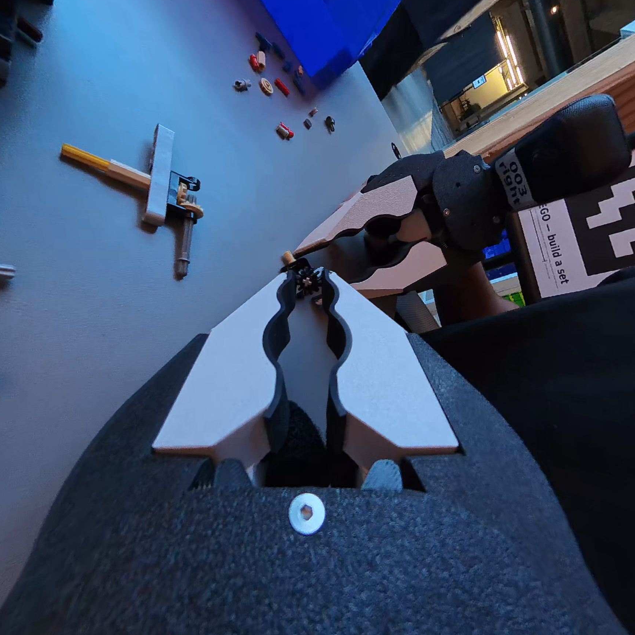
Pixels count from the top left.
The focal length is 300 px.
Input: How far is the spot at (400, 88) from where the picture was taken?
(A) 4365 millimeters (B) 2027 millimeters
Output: A
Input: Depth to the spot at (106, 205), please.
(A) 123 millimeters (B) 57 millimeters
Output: A
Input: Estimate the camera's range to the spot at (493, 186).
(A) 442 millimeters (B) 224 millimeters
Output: B
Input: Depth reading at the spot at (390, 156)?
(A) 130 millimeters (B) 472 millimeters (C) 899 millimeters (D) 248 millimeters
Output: B
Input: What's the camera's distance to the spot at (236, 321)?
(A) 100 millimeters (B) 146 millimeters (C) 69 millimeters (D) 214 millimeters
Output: A
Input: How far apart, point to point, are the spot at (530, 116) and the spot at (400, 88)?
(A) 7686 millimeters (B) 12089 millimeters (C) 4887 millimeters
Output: C
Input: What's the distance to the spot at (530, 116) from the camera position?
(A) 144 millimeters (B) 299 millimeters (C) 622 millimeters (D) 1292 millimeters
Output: C
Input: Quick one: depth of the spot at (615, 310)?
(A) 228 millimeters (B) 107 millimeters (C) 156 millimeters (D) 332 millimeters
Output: A
